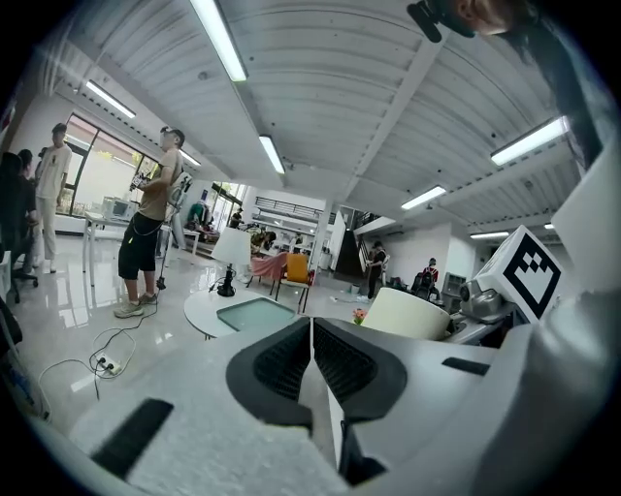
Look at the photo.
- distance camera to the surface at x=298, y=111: 5.3 ft.
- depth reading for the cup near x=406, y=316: 0.4 ft.
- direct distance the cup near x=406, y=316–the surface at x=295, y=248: 12.9 ft.
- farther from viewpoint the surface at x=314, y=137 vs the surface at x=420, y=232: The surface at x=420, y=232.
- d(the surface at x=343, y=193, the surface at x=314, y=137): 6.7 ft.
